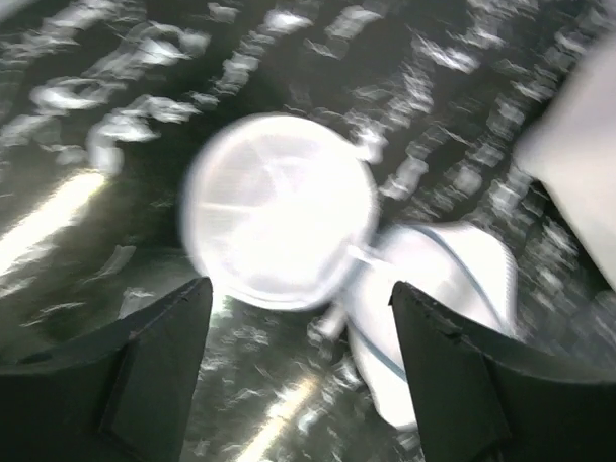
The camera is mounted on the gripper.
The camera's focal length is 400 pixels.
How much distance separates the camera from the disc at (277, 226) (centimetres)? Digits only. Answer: 32.4
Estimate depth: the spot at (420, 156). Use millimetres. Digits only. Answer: 389
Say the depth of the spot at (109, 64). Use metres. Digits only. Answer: 0.277
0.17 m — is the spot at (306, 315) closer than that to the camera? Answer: nope
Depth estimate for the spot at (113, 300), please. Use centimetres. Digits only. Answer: 28.5
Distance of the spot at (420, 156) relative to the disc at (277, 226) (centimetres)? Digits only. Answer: 16.7
